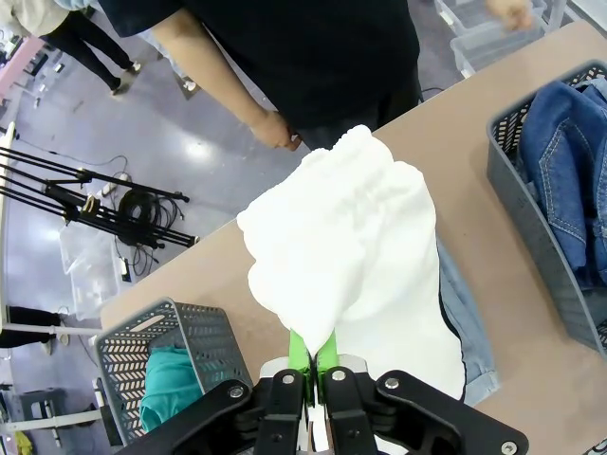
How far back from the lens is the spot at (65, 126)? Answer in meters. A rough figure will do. 2.75
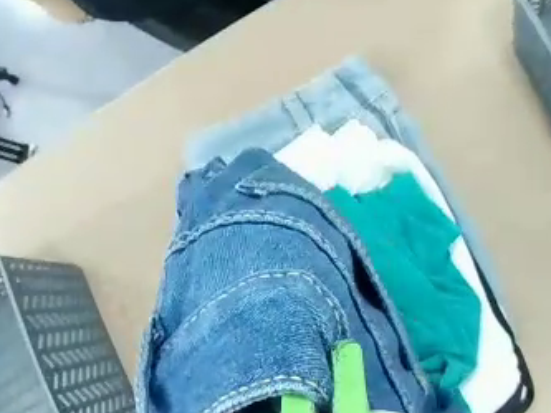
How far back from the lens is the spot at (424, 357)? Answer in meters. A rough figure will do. 0.43
